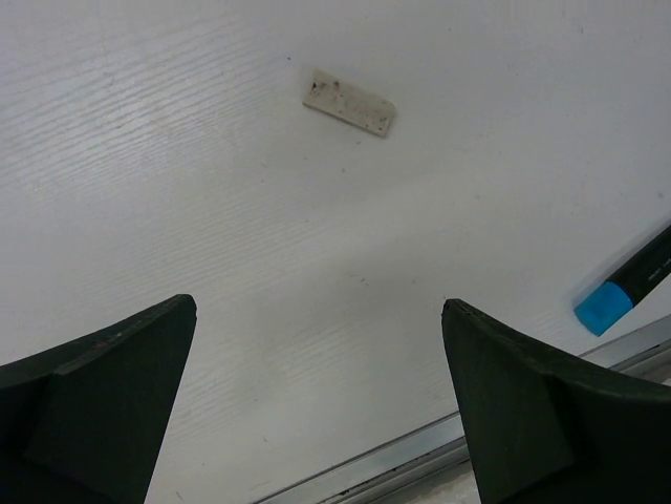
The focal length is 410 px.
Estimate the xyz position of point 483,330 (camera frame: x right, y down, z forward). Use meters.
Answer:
(0.041, 0.019, 0.109)

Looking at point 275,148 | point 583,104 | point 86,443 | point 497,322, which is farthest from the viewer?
point 583,104

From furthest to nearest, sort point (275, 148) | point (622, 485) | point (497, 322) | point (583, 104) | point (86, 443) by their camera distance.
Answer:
point (583, 104) → point (275, 148) → point (497, 322) → point (86, 443) → point (622, 485)

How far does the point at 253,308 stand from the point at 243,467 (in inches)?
4.62

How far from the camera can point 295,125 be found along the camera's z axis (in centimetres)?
25.3

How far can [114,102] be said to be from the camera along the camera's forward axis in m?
0.24

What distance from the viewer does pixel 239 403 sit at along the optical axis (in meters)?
0.28

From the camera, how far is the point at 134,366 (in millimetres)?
106

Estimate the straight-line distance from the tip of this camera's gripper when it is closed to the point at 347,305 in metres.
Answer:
0.13

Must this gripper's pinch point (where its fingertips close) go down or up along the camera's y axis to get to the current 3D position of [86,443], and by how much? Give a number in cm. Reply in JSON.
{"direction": "down", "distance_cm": 2.2}

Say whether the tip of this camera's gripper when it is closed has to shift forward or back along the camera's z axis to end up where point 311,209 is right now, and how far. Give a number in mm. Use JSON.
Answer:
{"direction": "forward", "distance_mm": 114}

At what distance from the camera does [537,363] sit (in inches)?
3.35

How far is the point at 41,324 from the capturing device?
0.25 meters

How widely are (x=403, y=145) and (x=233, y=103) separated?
109mm

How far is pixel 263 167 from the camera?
0.836 feet

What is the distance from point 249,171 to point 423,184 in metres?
0.11

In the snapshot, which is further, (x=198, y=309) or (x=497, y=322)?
(x=198, y=309)

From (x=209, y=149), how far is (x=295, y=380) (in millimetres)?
161

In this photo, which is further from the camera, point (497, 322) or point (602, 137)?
point (602, 137)

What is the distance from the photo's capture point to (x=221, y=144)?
24.9 centimetres

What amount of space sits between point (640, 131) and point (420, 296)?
192mm

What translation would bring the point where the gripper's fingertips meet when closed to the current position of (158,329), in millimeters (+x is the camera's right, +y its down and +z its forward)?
(-45, 4, -30)

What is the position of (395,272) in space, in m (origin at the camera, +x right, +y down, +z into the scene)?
(0.043, 0.009, 0.277)

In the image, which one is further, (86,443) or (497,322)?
(497,322)

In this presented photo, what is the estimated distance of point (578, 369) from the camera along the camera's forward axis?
0.08 metres

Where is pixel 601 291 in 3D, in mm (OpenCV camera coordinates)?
(194, 24, 291)

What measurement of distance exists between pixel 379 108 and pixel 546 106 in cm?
11.8
